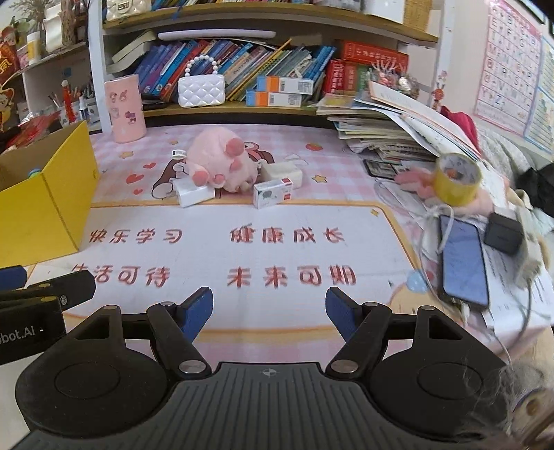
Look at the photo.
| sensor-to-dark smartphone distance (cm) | 25.9 |
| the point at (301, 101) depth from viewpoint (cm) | 62.7 |
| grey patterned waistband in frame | No. |
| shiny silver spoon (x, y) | Not in the image. |
